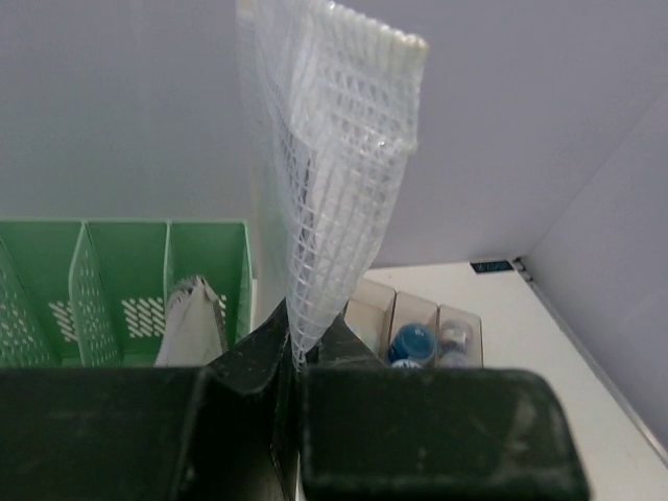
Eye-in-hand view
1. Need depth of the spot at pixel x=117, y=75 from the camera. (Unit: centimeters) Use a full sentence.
The spot at pixel x=117, y=75 lies at roughly 44.1 centimetres from the camera.
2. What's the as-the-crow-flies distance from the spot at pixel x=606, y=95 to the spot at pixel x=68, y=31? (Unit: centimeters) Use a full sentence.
Measured in 3D, the distance from the spot at pixel x=606, y=95 to the spot at pixel x=68, y=31 is 76.3 centimetres.
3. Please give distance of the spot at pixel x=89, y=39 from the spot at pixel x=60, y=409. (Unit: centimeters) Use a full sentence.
A string stretched from the spot at pixel x=89, y=39 to the spot at pixel x=60, y=409 would measure 49.2 centimetres.
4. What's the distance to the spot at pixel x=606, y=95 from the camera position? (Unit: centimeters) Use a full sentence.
The spot at pixel x=606, y=95 sits 66.4 centimetres from the camera.
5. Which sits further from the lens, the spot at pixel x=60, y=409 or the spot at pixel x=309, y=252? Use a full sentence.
Of the spot at pixel x=309, y=252 and the spot at pixel x=60, y=409, the one farther from the camera is the spot at pixel x=309, y=252.
